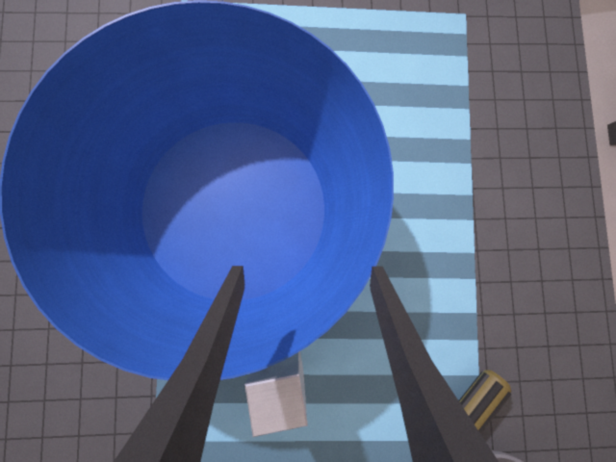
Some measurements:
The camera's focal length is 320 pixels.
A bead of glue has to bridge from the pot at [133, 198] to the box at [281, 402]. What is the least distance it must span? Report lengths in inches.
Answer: about 0.3 in
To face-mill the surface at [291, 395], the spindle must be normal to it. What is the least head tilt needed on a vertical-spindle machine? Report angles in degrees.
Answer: about 0°
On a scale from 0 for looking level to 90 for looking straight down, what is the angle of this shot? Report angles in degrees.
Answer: about 84°
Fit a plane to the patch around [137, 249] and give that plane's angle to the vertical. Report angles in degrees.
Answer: about 25°
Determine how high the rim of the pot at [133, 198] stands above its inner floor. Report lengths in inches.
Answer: about 3.8 in
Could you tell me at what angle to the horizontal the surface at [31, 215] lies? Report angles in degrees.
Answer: about 79°
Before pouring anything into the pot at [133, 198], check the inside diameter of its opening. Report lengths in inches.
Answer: about 8.4 in
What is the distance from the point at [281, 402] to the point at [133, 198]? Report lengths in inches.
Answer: about 7.8 in
